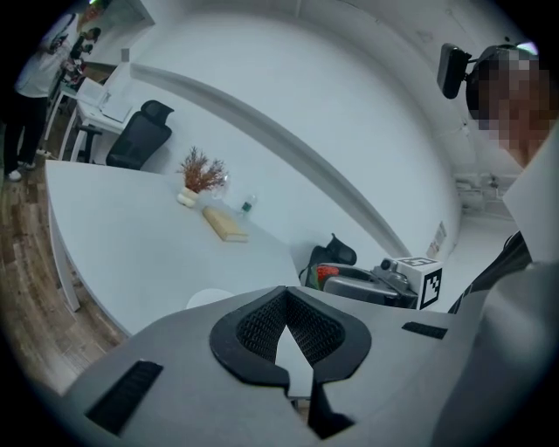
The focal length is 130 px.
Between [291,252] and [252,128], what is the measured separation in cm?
110.7

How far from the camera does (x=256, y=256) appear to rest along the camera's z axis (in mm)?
594

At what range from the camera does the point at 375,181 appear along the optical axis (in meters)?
0.957

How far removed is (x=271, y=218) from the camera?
1.084 meters

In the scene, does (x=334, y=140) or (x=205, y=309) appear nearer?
(x=205, y=309)

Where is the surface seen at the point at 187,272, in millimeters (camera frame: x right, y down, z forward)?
(-227, 120, 267)

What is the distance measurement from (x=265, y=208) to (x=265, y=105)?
31.48 inches

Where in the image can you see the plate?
[207,300]

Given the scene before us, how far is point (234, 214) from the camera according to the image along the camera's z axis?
945 millimetres

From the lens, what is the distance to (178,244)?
320mm

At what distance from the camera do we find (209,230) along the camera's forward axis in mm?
518

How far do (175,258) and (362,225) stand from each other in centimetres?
139.5

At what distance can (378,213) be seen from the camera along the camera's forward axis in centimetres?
101.4

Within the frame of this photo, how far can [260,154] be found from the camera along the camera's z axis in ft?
3.209

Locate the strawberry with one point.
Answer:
(327, 272)

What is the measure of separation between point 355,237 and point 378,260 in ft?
1.605

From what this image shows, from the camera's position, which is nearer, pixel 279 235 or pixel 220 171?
pixel 220 171

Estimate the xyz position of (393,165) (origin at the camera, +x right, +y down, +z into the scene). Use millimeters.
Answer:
(1031, -532, 947)

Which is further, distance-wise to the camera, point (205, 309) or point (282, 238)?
point (282, 238)
